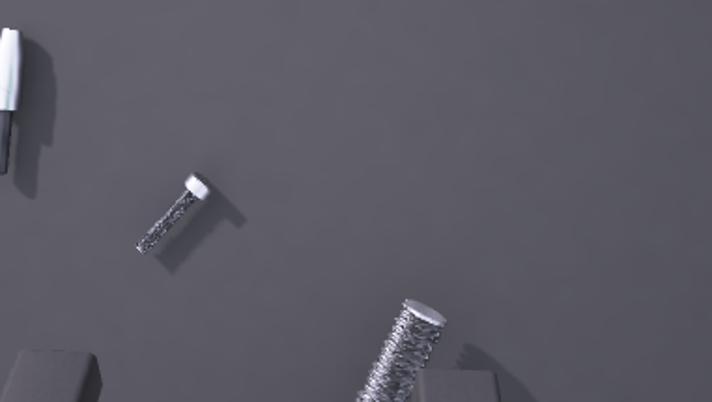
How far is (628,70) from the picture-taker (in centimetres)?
21.1

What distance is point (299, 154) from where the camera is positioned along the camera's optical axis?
0.218 metres

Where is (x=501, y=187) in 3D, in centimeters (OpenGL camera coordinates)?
(3.8, 0.3, -21.6)

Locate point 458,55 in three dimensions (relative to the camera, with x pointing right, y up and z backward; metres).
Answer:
(0.026, 0.038, -0.213)

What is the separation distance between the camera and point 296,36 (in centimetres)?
21.4

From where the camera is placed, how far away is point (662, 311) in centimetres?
21.8

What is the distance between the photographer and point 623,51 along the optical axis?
0.210m

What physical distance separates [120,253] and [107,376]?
0.035m

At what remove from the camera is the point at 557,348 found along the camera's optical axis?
0.221 m

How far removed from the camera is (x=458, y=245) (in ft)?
0.719

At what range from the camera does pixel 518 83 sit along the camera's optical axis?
0.213 m
